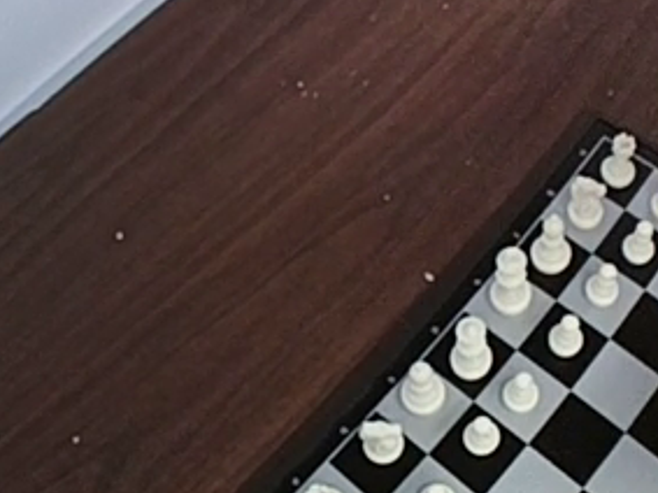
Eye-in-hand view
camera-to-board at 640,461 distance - 32 cm
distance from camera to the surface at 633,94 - 43 cm
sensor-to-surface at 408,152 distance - 44 cm
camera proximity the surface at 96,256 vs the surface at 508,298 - the surface at 508,298
